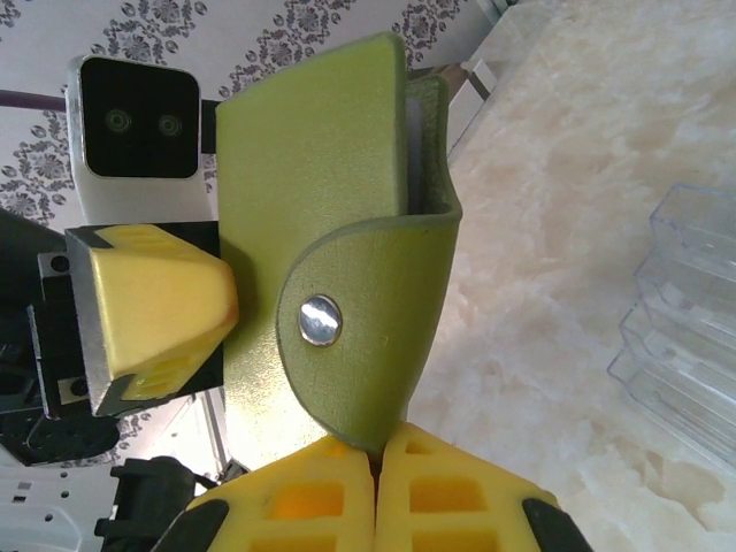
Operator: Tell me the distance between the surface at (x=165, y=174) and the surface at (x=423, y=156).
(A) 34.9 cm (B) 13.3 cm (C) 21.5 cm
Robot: B
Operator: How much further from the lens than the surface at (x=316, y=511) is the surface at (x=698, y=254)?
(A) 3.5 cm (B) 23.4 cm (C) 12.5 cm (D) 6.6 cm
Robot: B
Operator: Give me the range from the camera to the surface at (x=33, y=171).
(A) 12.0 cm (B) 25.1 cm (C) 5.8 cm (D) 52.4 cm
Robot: D
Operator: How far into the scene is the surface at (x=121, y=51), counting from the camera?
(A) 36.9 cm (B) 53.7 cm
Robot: B
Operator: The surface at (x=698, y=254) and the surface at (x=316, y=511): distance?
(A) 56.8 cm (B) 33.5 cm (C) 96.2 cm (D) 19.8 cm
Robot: B
